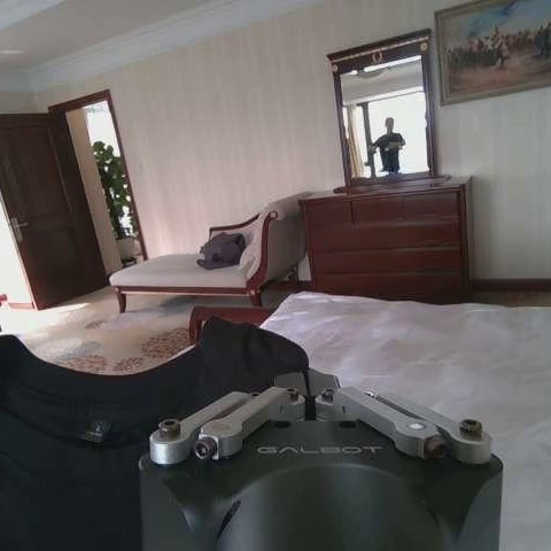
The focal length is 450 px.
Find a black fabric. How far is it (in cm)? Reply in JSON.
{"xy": [222, 251], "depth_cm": 373.4}
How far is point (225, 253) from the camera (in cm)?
372.9
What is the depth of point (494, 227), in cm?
325.0
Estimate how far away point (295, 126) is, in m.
3.687
